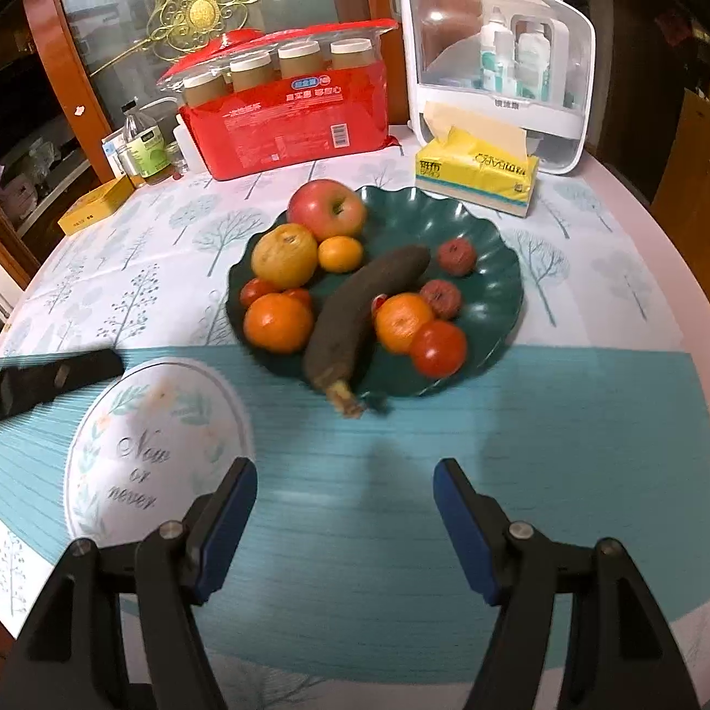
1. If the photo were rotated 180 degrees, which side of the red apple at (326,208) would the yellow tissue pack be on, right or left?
left
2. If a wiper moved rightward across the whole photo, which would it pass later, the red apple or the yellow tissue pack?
the yellow tissue pack
